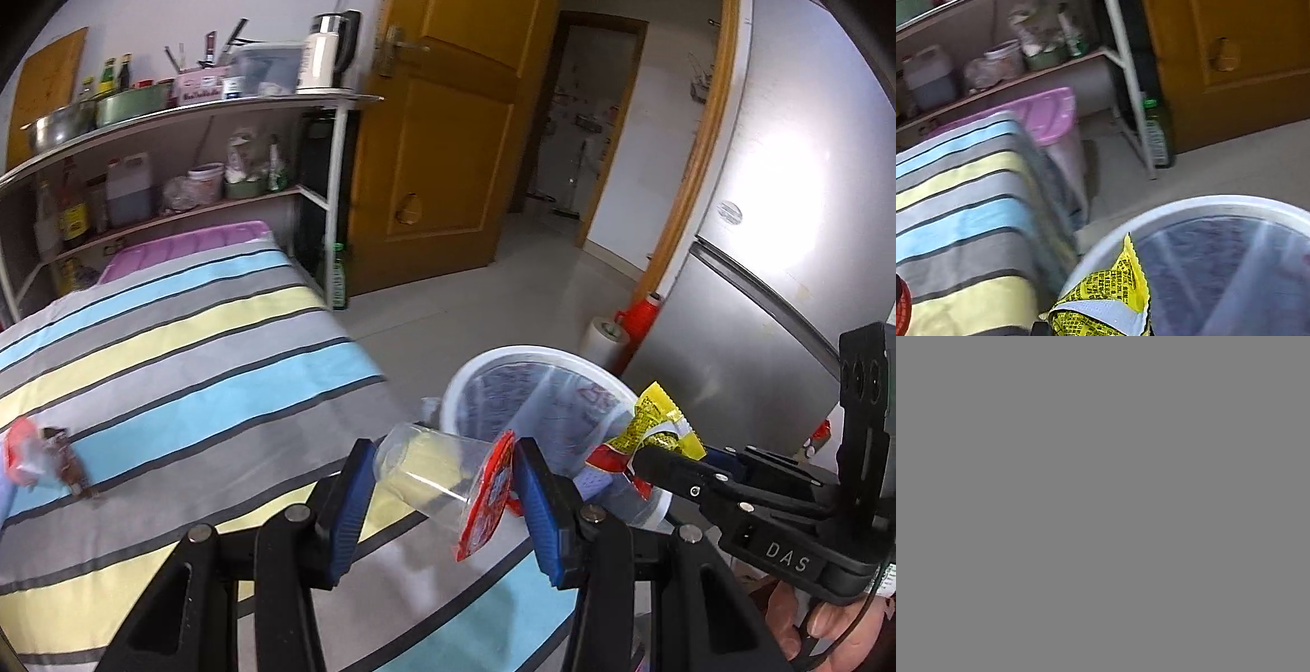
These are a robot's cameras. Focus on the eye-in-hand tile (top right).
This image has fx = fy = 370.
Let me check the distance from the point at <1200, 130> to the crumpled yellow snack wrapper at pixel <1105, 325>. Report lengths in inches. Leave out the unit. 48.2
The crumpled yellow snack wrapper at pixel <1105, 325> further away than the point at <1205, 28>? no
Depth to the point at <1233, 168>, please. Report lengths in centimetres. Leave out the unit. 116.3
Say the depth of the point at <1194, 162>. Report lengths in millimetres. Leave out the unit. 1231
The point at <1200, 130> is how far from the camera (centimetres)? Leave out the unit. 126.3
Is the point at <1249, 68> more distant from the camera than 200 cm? no
